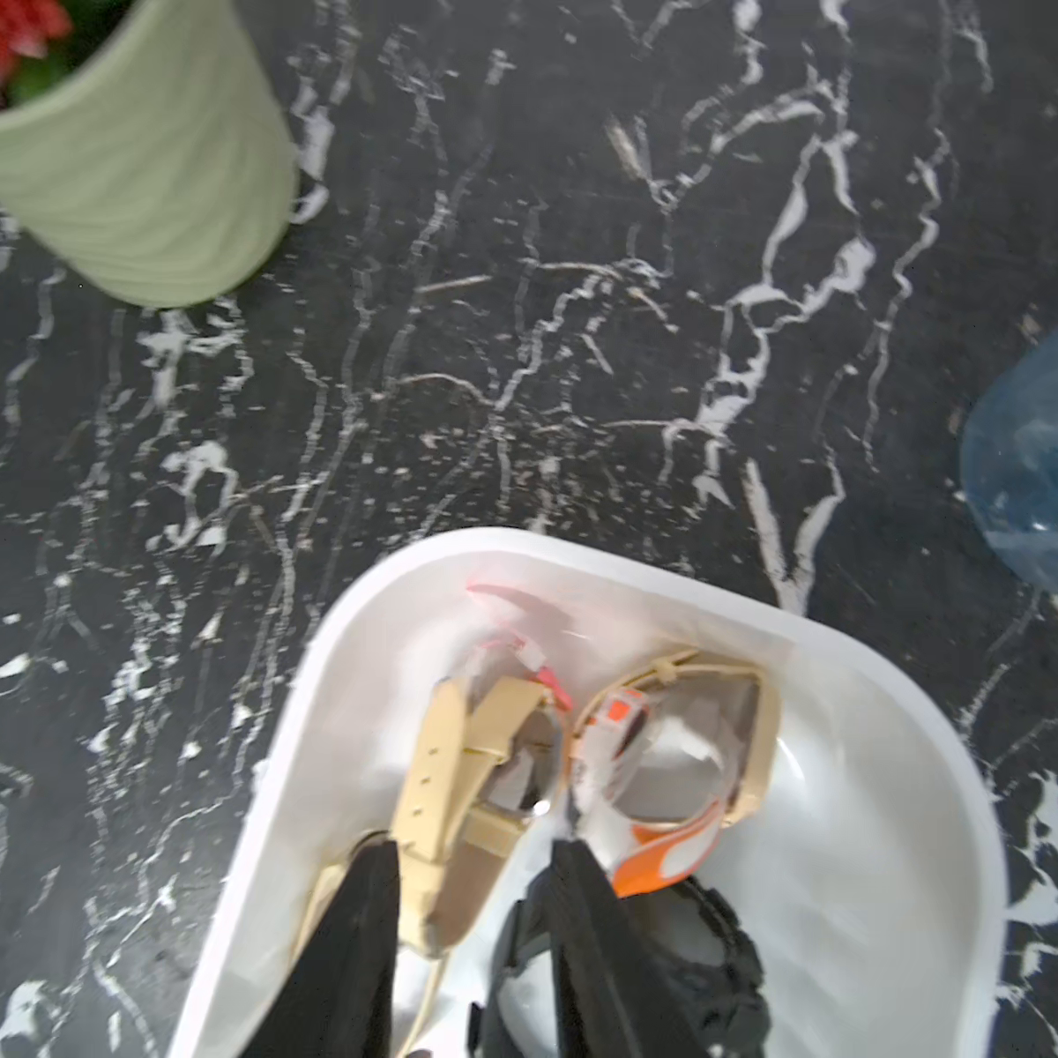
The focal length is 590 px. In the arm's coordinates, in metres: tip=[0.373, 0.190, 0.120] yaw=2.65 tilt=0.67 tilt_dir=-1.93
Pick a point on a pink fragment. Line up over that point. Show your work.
Pink fragment: pixel (546, 678)
Going straight down, the gripper lands at: (526, 778)
Gap right in the image ~ 0.006 m
Gap up in the image ~ 0.027 m
Image right, in the arm's axes = (cos(yaw), sin(yaw)) = (cos(2.65), sin(2.65)) = (-0.882, 0.472)
Image up, in the arm's axes = (-sin(yaw), cos(yaw)) = (-0.472, -0.882)
Move = gap right * image right + gap up * image up = 0.006 * (-0.882, 0.472) + 0.027 * (-0.472, -0.882) = (-0.018, -0.021) m
Goal = tip + move = (0.373, 0.190) + (-0.018, -0.021) = (0.355, 0.169) m
Distance to move = sqrt((-0.018)**2 + (-0.021)**2) = 0.028 m
Lined up already (within 0.02 m)? 0.028 >= 0.02, so no
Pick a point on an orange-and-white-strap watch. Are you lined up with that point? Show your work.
Orange-and-white-strap watch: pixel (653, 847)
Going straight down, the gripper lands at: (526, 778)
Gap right in the image ~ 0.035 m
Gap up in the image ~ -0.014 m
Image right, in the arm's axes = (cos(yaw), sin(yaw)) = (cos(2.65), sin(2.65)) = (-0.882, 0.472)
Image up, in the arm's axes = (-sin(yaw), cos(yaw)) = (-0.472, -0.882)
Move = gap right * image right + gap up * image up = 0.035 * (-0.882, 0.472) + (-0.014) * (-0.472, -0.882) = (-0.024, 0.029) m
Goal = tip + move = (0.373, 0.190) + (-0.024, 0.029) = (0.349, 0.219) m
Distance to move = sqrt((-0.024)**2 + 0.029**2) = 0.038 m
Lined up (within 0.02 m)? 0.038 >= 0.02, so no
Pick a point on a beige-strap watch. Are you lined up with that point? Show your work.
Beige-strap watch: pixel (442, 778)
Going straight down, the gripper lands at: (526, 778)
Gap right in the image ~ -0.019 m
Gap up in the image ~ 0.004 m
Image right, in the arm's axes = (cos(yaw), sin(yaw)) = (cos(2.65), sin(2.65)) = (-0.882, 0.472)
Image up, in the arm's axes = (-sin(yaw), cos(yaw)) = (-0.472, -0.882)
Move = gap right * image right + gap up * image up = -0.019 * (-0.882, 0.472) + 0.004 * (-0.472, -0.882) = (0.015, -0.012) m
Goal = tip + move = (0.373, 0.190) + (0.015, -0.012) = (0.388, 0.178) m
Distance to move = sqrt(0.015**2 + (-0.012)**2) = 0.019 m
Lined up (within 0.02 m)? 0.019 < 0.02, so yes
